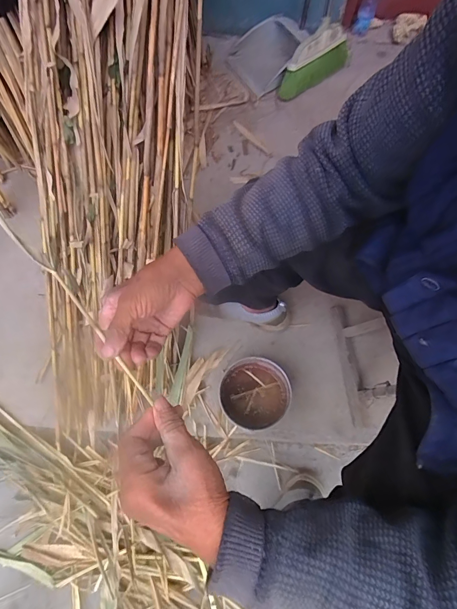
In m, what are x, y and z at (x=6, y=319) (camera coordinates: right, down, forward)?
(-0.602, 0.041, 0.930)

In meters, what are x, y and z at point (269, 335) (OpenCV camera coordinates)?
(0.109, 0.082, 0.903)

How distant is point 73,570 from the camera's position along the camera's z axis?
0.703 m

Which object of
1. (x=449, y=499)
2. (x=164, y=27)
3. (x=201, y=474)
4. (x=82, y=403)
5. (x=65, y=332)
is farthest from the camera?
(x=82, y=403)

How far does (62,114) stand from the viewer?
529mm

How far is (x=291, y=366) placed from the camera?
0.874 metres

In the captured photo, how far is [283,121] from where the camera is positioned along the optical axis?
46.42 inches

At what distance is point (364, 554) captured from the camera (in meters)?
0.271

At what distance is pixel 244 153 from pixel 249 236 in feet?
2.843

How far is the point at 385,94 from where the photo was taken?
11.90 inches

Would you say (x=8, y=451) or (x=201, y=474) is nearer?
(x=201, y=474)

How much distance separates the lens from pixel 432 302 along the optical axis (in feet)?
0.980

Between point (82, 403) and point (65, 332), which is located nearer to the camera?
point (65, 332)

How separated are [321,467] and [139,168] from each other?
75.4 centimetres

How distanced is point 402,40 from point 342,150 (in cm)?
146.1

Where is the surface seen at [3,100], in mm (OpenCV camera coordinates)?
(-609, -553, 928)

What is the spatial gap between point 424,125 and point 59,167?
518 millimetres

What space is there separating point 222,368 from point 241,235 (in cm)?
54.5

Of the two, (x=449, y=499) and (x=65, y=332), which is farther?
(x=65, y=332)

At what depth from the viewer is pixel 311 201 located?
379 millimetres

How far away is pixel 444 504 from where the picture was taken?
1.040ft

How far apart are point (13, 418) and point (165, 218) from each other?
592 millimetres

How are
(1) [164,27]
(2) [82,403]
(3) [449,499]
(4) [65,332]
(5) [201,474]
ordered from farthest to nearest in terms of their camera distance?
(2) [82,403]
(4) [65,332]
(1) [164,27]
(3) [449,499]
(5) [201,474]
